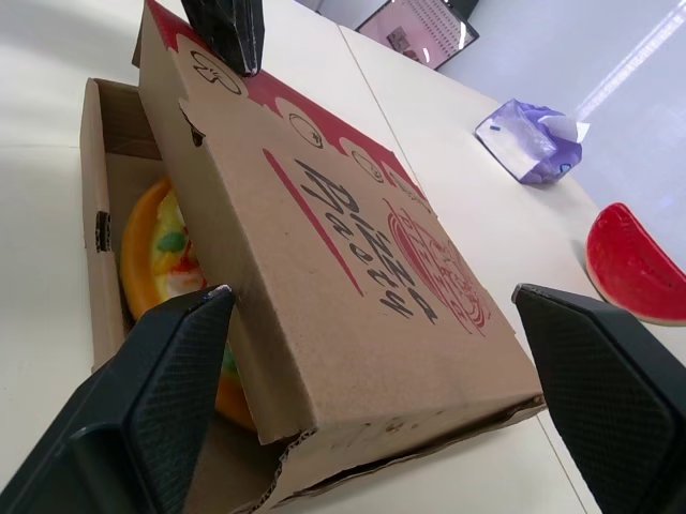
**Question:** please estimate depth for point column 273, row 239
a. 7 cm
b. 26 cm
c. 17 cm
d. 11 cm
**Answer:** d. 11 cm

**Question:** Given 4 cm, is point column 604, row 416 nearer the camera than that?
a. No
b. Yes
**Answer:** a. No

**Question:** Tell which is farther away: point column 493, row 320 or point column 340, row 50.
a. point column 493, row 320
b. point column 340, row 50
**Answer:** b. point column 340, row 50

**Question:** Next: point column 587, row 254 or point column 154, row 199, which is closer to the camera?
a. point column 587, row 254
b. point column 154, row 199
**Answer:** b. point column 154, row 199

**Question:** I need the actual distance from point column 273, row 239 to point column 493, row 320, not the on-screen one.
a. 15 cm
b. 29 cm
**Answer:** a. 15 cm

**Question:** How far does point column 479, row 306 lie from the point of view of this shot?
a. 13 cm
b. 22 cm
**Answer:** b. 22 cm

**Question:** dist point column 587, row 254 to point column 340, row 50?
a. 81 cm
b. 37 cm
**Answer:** b. 37 cm

